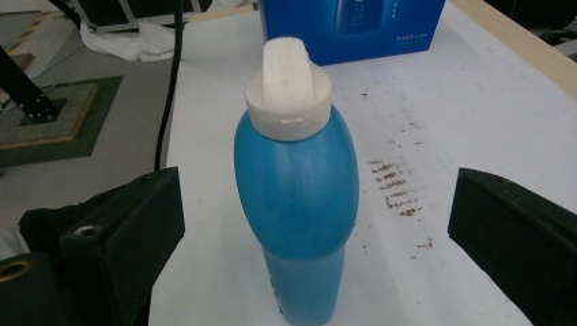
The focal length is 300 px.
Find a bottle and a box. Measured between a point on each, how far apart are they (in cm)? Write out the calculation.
Bottle: at (295, 159), depth ≈ 10.9 cm
Box: at (349, 30), depth ≈ 40.7 cm
Gap across the image ≈ 19.9 cm
Depth gap = 40.7 − 10.9 = 29.8 cm
Total distance = √(gap across the image² + depth gap²) = √(19.9² + 29.8²) = 35.8 cm
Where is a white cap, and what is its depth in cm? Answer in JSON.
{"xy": [287, 88], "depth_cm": 10.2}
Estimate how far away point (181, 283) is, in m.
0.252
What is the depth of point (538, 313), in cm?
6.6
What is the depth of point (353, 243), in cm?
26.4
